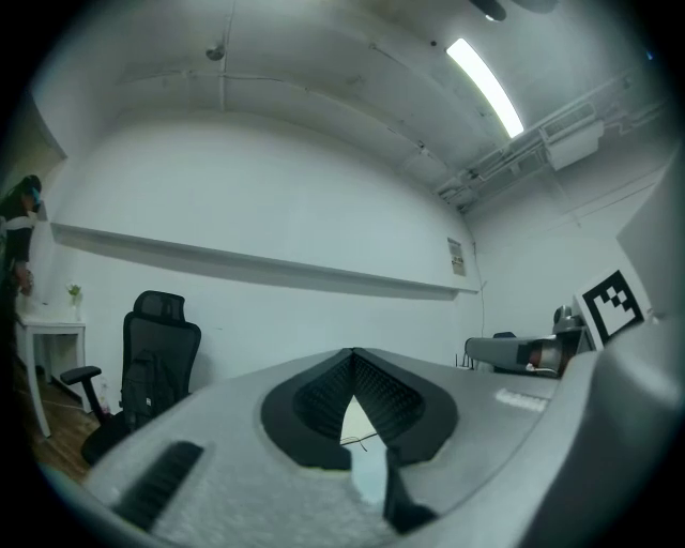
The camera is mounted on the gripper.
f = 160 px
### What's the length of the vector from point (268, 283) to point (453, 360) in meters? Tell me briefly.
About 2.45 meters apart.

### For point (294, 171) and point (249, 194), whose distance to the camera is larger? Tell me briefly.
That would be point (294, 171).

### At what distance from the camera does point (288, 345) appear in meters? Tell me briefly.
Approximately 1.08 meters.

### Is it point (289, 148) or point (453, 360) that's farther from the camera? Tell me briefly.
I think point (453, 360).

### What is the depth value of point (268, 283) in meters? Tell me briefly.
Somewhere near 1.14 meters.

### what depth is point (407, 226) at
(Unit: meters) Tell me briefly.
Around 1.75 meters.

### Please compute the straight-line distance between point (288, 345) and point (249, 194). (Unit: meters) Tell me briefly.
That's roughly 1.17 meters.

